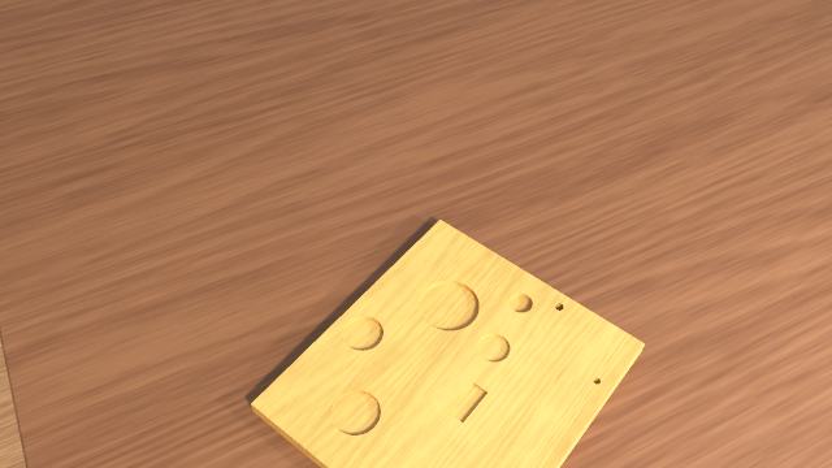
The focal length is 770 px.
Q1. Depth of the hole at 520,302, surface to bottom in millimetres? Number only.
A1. 6

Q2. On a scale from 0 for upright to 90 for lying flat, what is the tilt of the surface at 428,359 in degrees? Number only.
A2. 90

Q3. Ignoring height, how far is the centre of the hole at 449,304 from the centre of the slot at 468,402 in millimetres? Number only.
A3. 81

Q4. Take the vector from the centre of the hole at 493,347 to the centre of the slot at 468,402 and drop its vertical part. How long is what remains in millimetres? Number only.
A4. 48

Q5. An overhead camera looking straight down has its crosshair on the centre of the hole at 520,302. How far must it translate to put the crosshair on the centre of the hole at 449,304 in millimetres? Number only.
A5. 55

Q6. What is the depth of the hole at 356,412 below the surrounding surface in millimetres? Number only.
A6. 4

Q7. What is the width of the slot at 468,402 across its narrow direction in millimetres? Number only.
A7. 12

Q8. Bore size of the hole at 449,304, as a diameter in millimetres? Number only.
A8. 46

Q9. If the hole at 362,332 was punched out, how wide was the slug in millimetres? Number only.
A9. 30

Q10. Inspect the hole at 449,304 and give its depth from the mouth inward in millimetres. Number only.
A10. 5

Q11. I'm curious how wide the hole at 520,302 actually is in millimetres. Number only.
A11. 18

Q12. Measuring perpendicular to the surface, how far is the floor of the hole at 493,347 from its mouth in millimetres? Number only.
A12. 4

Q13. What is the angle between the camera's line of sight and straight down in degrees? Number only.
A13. 39

